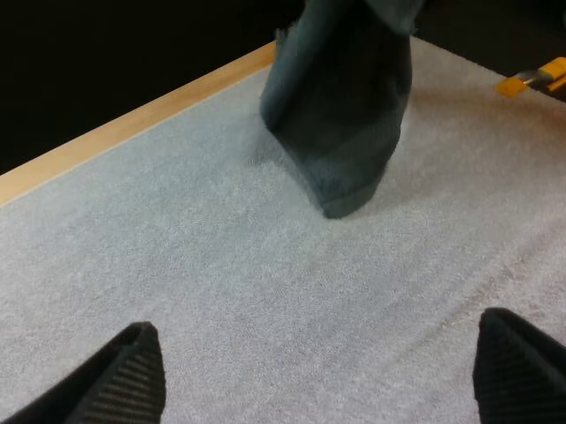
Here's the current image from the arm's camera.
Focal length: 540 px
**Question:** Find which of the spot at pixel column 509, row 110 and the spot at pixel column 401, row 236 lies farther from the camera.
**Answer:** the spot at pixel column 509, row 110

**Question:** What's the range from the camera to the spot at pixel column 22, row 132?
**Answer:** Roughly 74.2 cm from the viewpoint.

**Question:** Distance from camera to the spot at pixel column 48, row 145 minus distance to the spot at pixel column 334, row 244: what is it?
**Answer:** The spot at pixel column 48, row 145 is 20.7 cm farther back.

**Question:** what is distance of the spot at pixel column 9, row 234 to the camera
**Answer:** Close to 57.7 cm.

